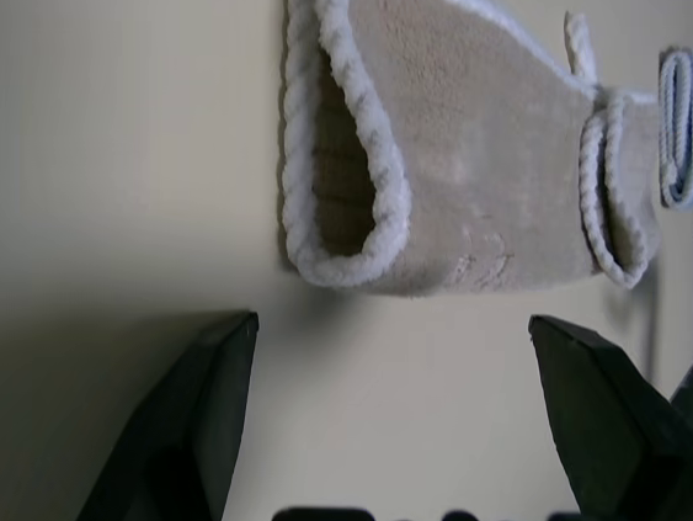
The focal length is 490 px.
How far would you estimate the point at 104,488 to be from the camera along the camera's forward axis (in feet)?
0.21

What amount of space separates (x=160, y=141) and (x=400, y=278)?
0.219 feet

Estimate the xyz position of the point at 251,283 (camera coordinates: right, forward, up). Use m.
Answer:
(-0.025, 0.129, -0.006)

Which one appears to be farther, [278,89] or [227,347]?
[278,89]

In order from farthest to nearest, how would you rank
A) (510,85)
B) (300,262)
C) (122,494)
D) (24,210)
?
(510,85) → (300,262) → (24,210) → (122,494)

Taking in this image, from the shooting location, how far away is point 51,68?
9.5 centimetres

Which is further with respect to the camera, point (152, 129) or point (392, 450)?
point (392, 450)

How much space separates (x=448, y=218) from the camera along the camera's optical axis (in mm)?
140

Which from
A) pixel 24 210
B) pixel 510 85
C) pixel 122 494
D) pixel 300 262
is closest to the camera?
pixel 122 494

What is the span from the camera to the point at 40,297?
0.10 meters

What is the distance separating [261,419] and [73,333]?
0.179ft

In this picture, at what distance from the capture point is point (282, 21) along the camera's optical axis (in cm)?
13.2

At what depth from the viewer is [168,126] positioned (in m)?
0.11

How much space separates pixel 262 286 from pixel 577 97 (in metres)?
0.18

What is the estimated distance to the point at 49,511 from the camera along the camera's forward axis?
9.4 cm

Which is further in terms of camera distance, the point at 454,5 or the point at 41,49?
the point at 454,5

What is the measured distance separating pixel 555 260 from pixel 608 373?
0.13 metres

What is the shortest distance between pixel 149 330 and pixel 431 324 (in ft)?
0.36

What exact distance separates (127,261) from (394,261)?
2.42 inches

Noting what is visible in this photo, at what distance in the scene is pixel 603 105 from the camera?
243 millimetres

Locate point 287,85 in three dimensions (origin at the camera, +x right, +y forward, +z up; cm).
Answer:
(-1.5, 12.8, 4.6)

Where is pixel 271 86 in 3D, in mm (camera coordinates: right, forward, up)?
(-20, 133, 48)

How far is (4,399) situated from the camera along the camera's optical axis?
9.0cm
